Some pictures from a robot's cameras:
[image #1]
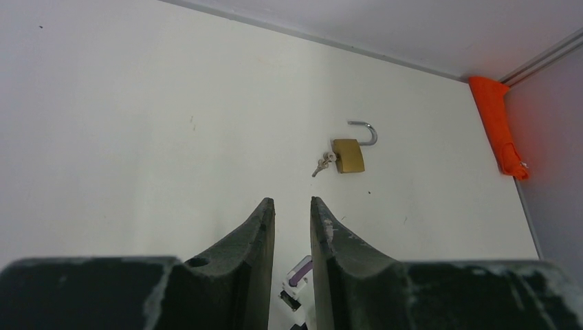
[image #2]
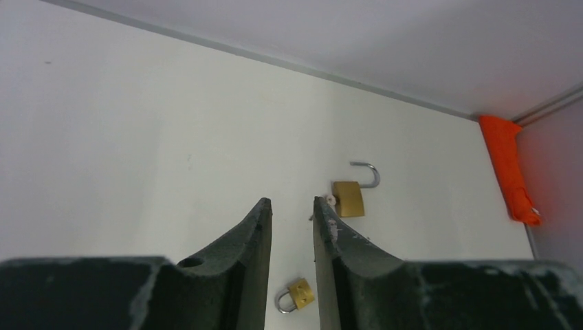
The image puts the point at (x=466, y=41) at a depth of 59.2 centimetres.
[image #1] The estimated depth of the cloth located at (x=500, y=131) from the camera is 77.2 centimetres.
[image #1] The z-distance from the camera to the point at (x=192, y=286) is 4.1 centimetres.
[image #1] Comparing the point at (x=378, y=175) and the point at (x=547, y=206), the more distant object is the point at (x=547, y=206).
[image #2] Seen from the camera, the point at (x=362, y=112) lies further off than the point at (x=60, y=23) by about 16.5 centimetres.
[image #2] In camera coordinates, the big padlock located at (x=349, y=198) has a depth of 54.6 centimetres.
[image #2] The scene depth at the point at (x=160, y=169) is 46.2 centimetres.
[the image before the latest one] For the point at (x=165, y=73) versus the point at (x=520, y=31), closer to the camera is the point at (x=165, y=73).
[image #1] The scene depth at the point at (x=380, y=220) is 55.6 centimetres.
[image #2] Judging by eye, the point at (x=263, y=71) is 60.9 centimetres from the camera.
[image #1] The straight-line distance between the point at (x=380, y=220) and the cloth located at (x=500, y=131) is 47.6 centimetres.
